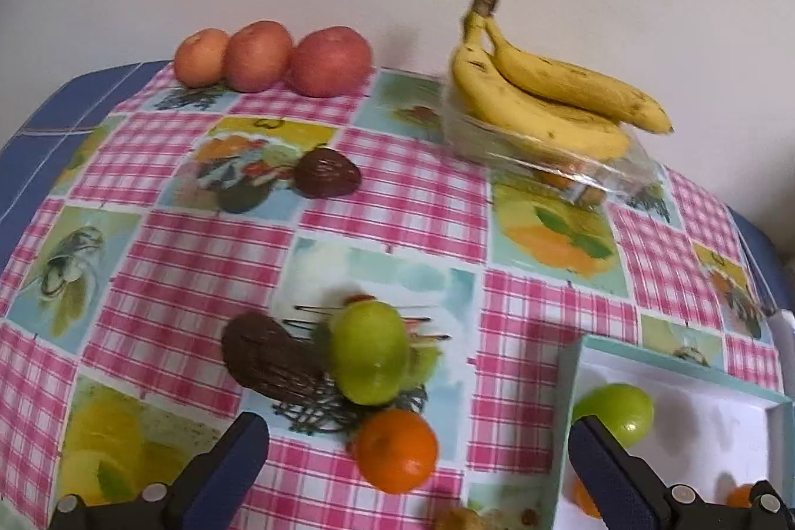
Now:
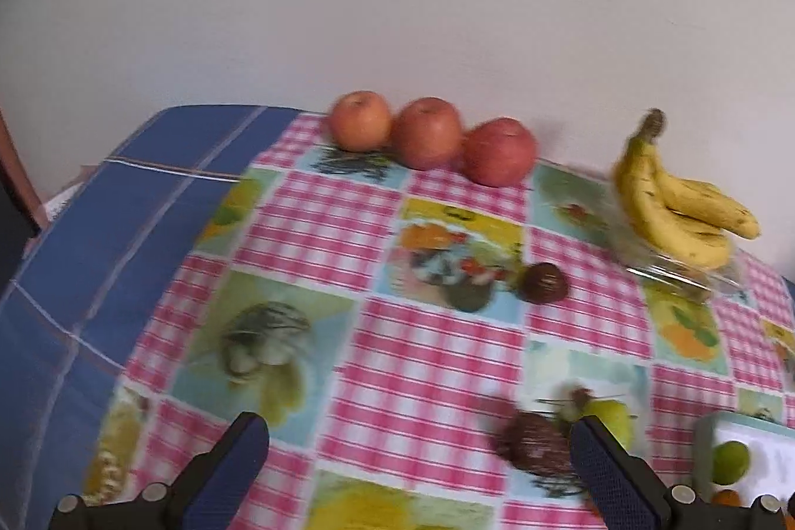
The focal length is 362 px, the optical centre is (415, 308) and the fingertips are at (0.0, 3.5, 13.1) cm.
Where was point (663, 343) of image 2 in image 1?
[511, 245]
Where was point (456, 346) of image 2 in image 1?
[215, 248]
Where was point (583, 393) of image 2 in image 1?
[361, 301]
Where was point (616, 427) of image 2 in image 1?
[354, 335]
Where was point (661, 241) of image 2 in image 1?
[496, 117]
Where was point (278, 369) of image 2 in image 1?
[73, 285]
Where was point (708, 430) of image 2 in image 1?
[571, 364]
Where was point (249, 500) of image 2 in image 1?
[36, 404]
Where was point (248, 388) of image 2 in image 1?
[51, 304]
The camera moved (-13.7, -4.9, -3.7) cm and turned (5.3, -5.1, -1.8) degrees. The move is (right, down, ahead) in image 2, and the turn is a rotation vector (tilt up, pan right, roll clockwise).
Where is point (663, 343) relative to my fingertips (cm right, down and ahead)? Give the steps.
In image 1: (511, 245)
Lens distortion: too large to triangulate
Depth ≈ 26.7 cm
Right of the camera ≈ 22.2 cm
Down from the camera ≈ 3.1 cm
Offset = (right, down, depth) - fingertips = (22.2, 3.1, 26.7) - (0.0, 3.5, 13.1) = (22.2, -0.4, 13.6) cm
Between the fingers? no
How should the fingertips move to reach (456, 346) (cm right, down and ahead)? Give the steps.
In image 1: (215, 248)
Lens distortion: too large to triangulate
Depth ≈ 25.3 cm
Right of the camera = (x - centre x) · depth / focal length = (456 - 415) · 25.3 / 362 = 2.9 cm
Down from the camera = (y - centre y) · depth / focal length = (346 - 308) · 25.3 / 362 = 2.7 cm
Offset = (right, down, depth) - fingertips = (2.9, 2.7, 25.3) - (0.0, 3.5, 13.1) = (2.9, -0.8, 12.2) cm
Between the fingers? no
